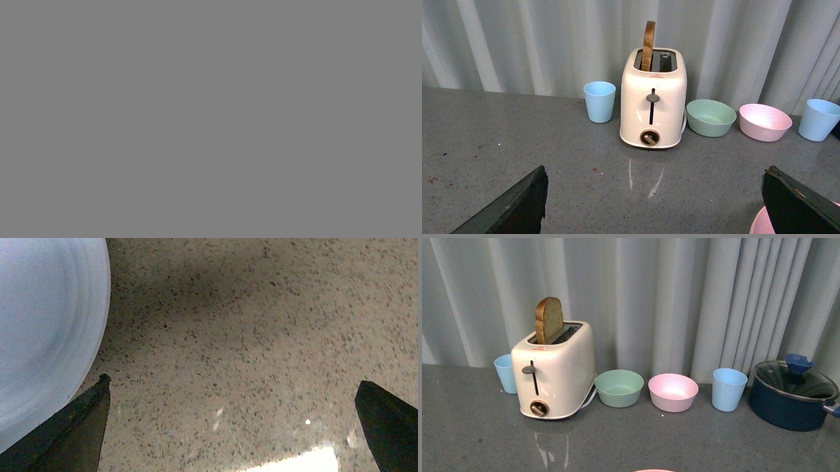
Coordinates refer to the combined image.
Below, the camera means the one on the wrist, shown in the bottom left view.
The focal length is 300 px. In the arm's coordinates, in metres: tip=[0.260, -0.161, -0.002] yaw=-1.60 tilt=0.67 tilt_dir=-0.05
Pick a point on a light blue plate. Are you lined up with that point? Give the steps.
Light blue plate: at (26, 297)
Where the gripper would land, going straight down: (213, 376)
Offset right in the picture: about -0.124 m
Offset up in the picture: about 0.049 m
Picture right, in the arm's axes = (cos(yaw), sin(yaw)) = (cos(-1.60), sin(-1.60)) = (-0.029, -1.000)
Picture up, in the arm's axes = (-sin(yaw), cos(yaw)) = (1.000, -0.029)
Move = offset right * picture right + offset up * picture up = -0.124 * (-0.029, -1.000) + 0.049 * (1.000, -0.029) = (0.053, 0.123) m
Target = tip + move = (0.260, -0.161) + (0.053, 0.123) = (0.313, -0.038) m
Distance to move = sqrt(0.053^2 + 0.123^2) = 0.134 m
Lined up (within 0.02 m)? 0.134 >= 0.02, so no
